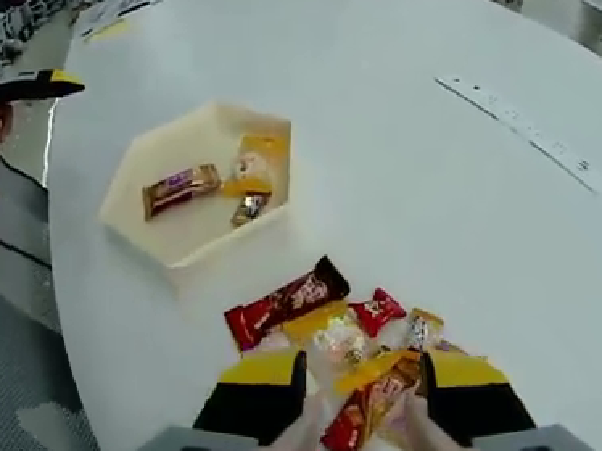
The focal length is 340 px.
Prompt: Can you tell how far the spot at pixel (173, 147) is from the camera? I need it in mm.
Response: Roughly 382 mm

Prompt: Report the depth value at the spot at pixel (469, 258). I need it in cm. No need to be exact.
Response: Roughly 27 cm

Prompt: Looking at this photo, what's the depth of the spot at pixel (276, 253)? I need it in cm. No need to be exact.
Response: Roughly 29 cm

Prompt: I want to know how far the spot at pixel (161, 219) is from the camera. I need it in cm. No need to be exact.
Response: Roughly 32 cm

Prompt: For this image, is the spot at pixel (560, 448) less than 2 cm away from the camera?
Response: No

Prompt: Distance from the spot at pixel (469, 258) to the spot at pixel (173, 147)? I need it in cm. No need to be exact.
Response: Roughly 34 cm

